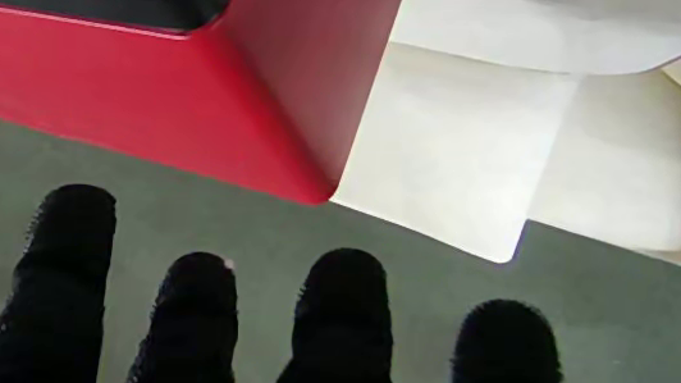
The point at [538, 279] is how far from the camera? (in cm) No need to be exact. 56cm.
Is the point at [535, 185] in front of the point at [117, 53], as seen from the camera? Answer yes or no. No.
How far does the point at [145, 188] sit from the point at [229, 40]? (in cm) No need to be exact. 44cm.
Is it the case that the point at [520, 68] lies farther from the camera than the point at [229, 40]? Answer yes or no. Yes.
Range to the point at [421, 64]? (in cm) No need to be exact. 59cm.
